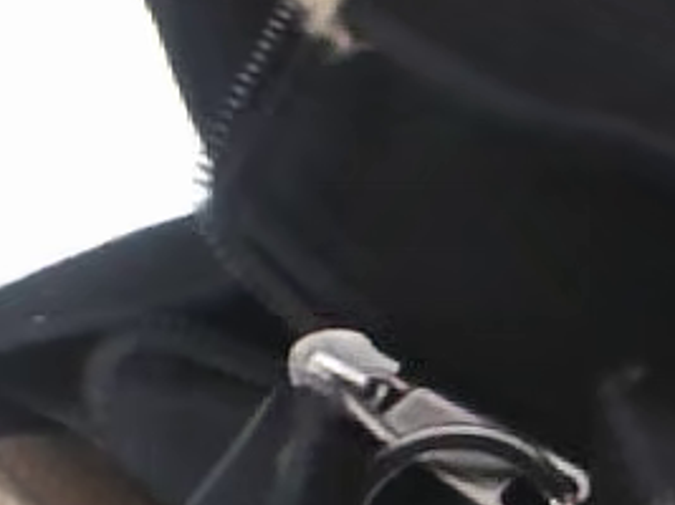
Would you say the zipper near column 461, row 448 lies more than 5.9 cm from where the camera is?
A) No
B) Yes
B) Yes
distance camera the surface at column 592, row 279
A) 3.5 cm
B) 5.2 cm
C) 11.7 cm
D) 7.8 cm
C) 11.7 cm
Camera distance of the surface at column 463, row 324?
A) 6.5 cm
B) 3.4 cm
C) 1.8 cm
D) 12.1 cm
D) 12.1 cm
What depth would a depth sensor at the camera report for the surface at column 276, row 491?
A) 9.7 cm
B) 2.2 cm
C) 4.6 cm
A) 9.7 cm
Check which of the surface at column 64, row 77 and the surface at column 499, row 94 is farther from the camera.
A) the surface at column 499, row 94
B) the surface at column 64, row 77
B) the surface at column 64, row 77
